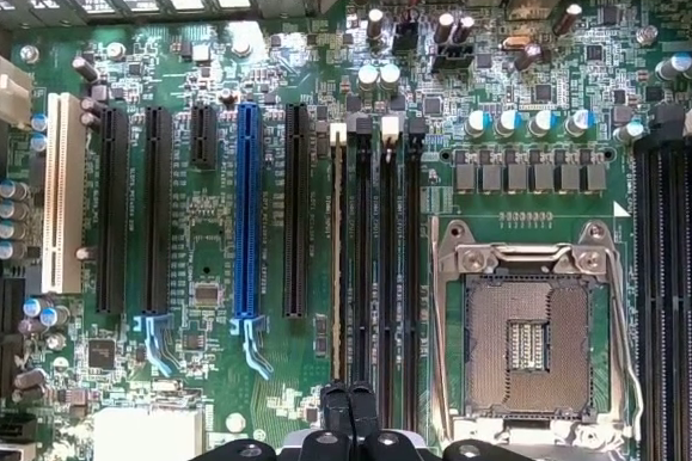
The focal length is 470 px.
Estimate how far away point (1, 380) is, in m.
0.198
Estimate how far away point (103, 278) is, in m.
0.200
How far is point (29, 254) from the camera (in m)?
0.213
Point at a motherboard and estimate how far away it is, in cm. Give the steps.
Position in the image: (380, 191)
Edges: (1, 240), (636, 239)
Span in pixels = sqrt((636 - 1)**2 + (240 - 239)**2) = 635 px
Actual span ~ 27.0 cm
Distance from the camera = focal length * actual span / span in pixels = 470 * 27.0 / 635 = 20.0 cm
